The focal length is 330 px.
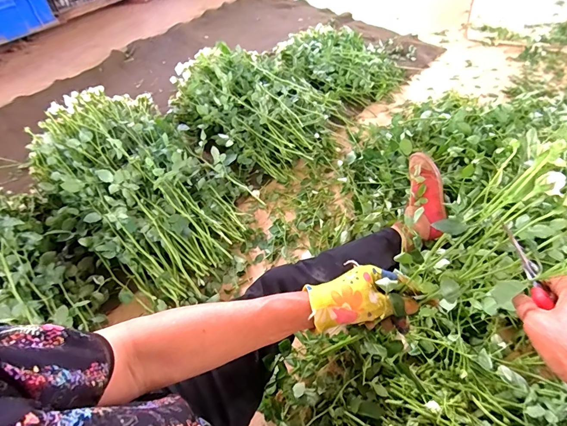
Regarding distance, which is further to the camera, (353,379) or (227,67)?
(227,67)

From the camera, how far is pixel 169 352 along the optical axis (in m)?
0.35

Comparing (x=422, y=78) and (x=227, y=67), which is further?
(x=422, y=78)

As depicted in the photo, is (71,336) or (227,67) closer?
(71,336)

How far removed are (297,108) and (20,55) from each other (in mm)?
1456

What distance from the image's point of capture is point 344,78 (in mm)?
1189

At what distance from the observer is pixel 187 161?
2.876 feet

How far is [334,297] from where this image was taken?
38.1 cm

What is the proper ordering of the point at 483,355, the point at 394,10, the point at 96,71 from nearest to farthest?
the point at 483,355 → the point at 96,71 → the point at 394,10

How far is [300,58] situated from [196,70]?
40.0cm

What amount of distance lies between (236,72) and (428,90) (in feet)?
2.36

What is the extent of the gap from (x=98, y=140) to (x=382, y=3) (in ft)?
5.10

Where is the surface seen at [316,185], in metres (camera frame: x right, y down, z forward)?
(0.098, -0.081, 0.974)

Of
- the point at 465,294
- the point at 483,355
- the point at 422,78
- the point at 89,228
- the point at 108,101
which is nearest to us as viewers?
the point at 483,355

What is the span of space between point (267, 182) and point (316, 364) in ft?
1.71

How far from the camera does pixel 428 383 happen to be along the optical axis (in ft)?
2.01

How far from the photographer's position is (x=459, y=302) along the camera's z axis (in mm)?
675

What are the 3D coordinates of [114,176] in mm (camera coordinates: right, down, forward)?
(-404, -87, 781)

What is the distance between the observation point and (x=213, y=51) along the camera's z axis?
114.6 centimetres

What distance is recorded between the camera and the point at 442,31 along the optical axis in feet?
4.81

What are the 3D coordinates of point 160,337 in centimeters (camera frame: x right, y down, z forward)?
(-12.9, 13.1, 34.4)

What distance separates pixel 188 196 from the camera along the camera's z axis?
852 millimetres

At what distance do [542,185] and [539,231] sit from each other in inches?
19.66
